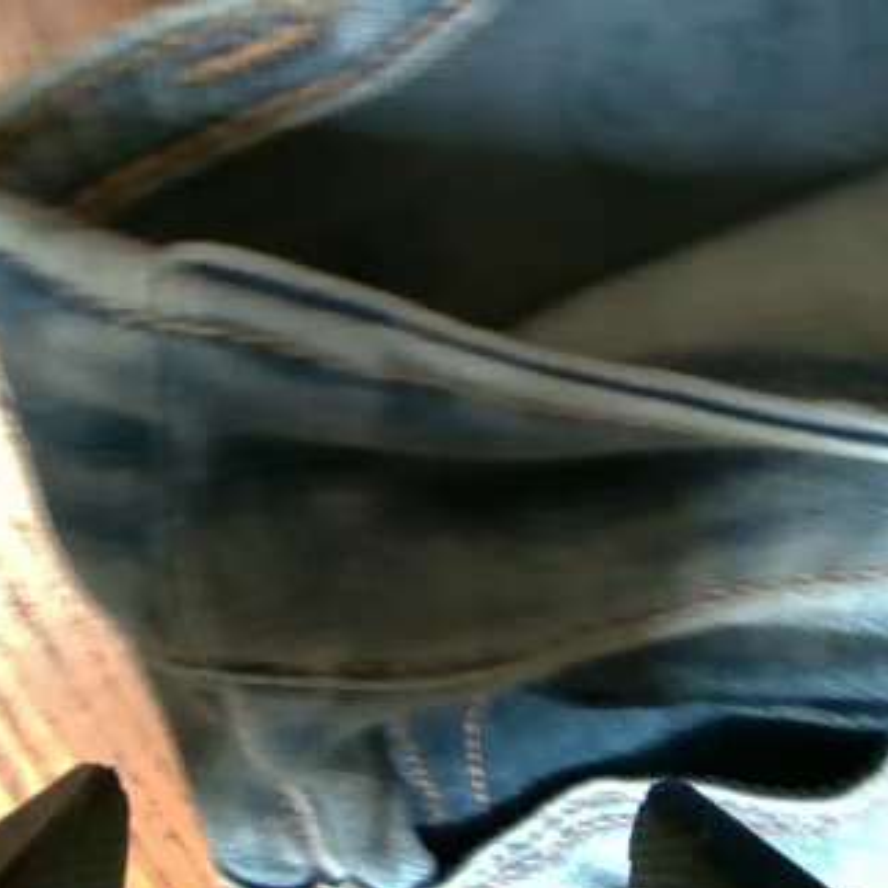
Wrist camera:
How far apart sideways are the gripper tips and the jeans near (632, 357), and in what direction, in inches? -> 1.0 in to the right
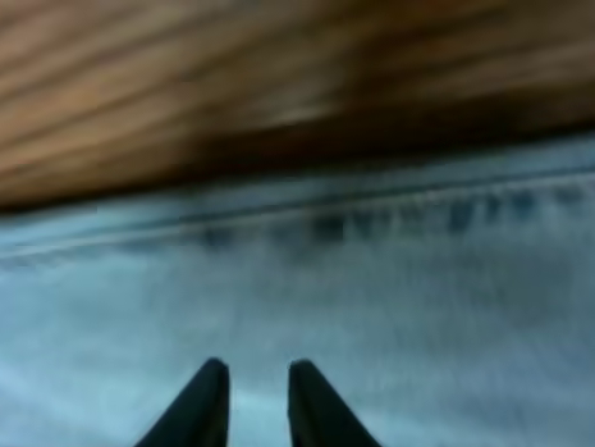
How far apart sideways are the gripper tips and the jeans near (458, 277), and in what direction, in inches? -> 2.1 in to the right
